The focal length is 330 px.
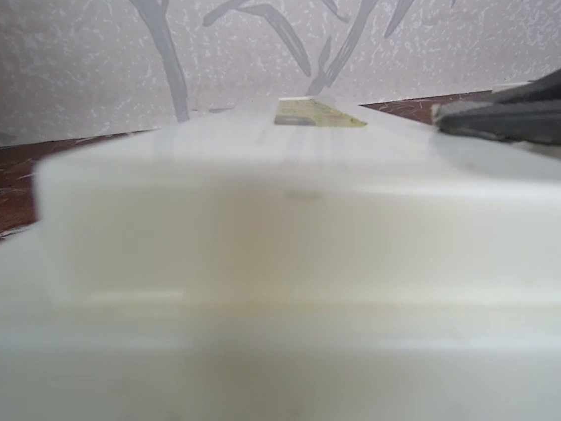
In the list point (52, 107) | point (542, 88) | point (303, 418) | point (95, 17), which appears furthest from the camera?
point (52, 107)

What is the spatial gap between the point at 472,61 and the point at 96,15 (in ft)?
1.942

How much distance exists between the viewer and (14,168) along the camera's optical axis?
457mm

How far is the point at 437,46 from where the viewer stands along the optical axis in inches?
20.78

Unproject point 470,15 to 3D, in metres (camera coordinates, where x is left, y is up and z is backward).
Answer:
(-0.315, 0.302, -0.506)

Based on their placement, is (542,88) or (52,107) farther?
(52,107)

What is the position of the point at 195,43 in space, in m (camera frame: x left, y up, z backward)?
(0.122, 0.229, -0.488)

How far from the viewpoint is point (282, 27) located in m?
0.488

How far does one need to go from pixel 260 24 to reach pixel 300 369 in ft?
1.705

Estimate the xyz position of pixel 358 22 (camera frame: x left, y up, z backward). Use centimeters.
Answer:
(-12.3, 27.5, -49.5)

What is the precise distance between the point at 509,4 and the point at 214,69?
0.496m

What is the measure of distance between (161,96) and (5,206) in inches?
9.28

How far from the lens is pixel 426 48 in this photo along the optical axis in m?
0.527

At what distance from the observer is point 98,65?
490 millimetres

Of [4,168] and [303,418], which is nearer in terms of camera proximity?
[303,418]

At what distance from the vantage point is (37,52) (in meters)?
0.473

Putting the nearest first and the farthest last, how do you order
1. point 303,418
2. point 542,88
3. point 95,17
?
1. point 303,418
2. point 542,88
3. point 95,17

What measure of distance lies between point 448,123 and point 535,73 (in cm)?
70.1

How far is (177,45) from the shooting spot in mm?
487

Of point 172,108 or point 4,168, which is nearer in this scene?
point 4,168

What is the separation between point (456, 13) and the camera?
0.501 m

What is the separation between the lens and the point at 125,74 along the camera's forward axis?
502mm

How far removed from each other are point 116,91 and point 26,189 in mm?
179
